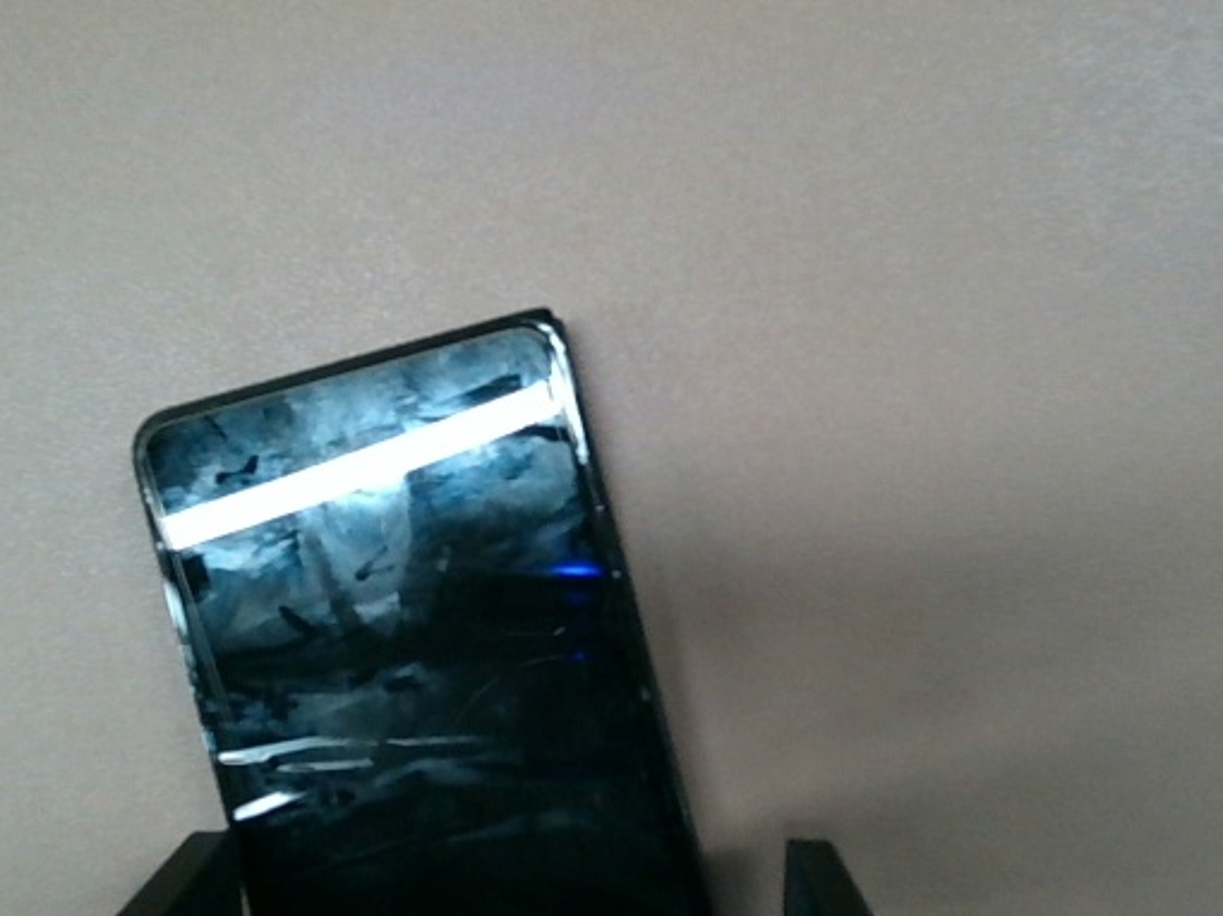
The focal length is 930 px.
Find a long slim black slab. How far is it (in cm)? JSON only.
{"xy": [432, 737], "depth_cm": 14.7}
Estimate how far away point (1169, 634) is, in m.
0.16
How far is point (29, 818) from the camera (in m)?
0.16
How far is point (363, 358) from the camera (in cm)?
14.7
